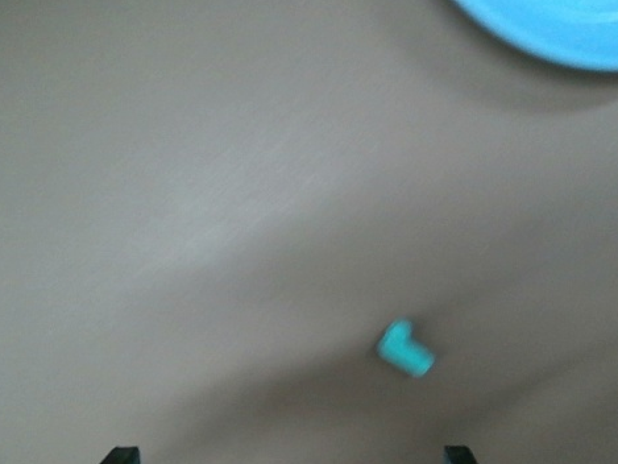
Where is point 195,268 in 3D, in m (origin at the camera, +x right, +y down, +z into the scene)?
(-0.053, 0.017, 0.240)

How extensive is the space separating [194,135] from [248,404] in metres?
0.13

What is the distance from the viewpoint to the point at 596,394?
24.2 centimetres

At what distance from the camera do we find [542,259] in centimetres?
24.2

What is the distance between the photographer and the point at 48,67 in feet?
0.79

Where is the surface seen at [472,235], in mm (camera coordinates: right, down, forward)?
(78, 2, 242)

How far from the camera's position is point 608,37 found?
23.2 cm

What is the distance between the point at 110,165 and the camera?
239 mm

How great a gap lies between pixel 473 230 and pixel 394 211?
0.128 ft

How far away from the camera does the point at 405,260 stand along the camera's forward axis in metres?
0.24

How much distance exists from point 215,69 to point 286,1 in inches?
1.77

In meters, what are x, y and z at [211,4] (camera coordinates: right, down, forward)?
(-0.044, -0.103, 0.240)

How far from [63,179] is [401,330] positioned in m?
0.17

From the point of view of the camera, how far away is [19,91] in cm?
23.9

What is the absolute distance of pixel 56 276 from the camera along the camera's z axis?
0.24 metres

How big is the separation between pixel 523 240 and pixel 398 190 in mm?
65

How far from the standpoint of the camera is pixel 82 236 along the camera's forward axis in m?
0.24

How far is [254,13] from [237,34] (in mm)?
12
